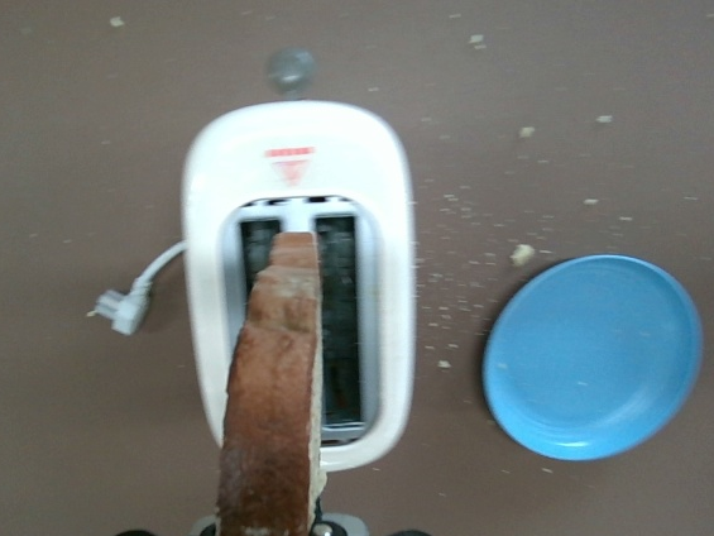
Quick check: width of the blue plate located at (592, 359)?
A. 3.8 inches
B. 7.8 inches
B. 7.8 inches
